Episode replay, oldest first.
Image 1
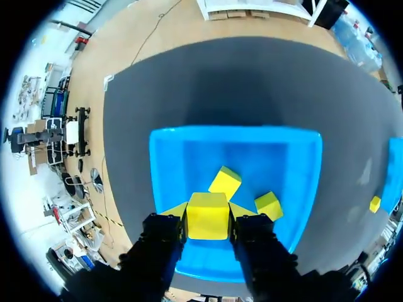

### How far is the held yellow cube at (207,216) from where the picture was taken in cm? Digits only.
9.2

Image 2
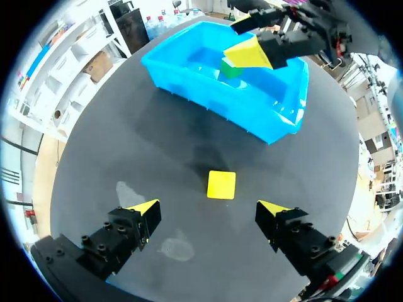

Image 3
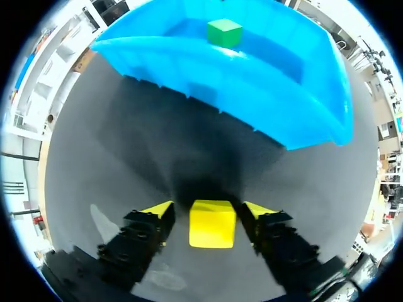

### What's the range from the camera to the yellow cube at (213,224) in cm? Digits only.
7.9

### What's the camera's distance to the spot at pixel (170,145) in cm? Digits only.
11.9

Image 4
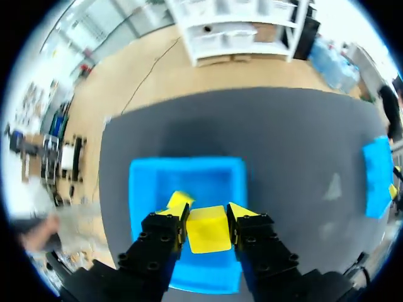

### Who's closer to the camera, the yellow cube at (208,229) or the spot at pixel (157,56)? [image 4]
yellow cube at (208,229)

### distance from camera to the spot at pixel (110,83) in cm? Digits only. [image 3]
13.1

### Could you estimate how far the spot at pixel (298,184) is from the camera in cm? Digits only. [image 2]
17.5

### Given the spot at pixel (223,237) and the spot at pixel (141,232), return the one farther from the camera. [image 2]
spot at pixel (223,237)

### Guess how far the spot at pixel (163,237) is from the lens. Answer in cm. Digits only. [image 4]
6.6

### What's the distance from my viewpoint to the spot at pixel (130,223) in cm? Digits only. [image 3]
6.5

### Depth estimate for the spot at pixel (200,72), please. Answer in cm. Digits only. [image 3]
7.2

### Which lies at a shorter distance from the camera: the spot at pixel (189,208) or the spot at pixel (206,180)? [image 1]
spot at pixel (189,208)

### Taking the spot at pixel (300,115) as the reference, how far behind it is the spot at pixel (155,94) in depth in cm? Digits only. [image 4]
97.5

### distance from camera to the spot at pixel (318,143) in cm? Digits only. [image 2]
19.2

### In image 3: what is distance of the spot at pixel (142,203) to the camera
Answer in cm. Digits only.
11.3

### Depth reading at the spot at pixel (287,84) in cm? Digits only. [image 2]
20.4

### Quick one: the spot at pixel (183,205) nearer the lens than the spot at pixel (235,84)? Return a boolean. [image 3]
False

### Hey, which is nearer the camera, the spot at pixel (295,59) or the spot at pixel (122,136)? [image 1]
spot at pixel (295,59)

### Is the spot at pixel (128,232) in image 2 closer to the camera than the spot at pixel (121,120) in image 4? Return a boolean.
True

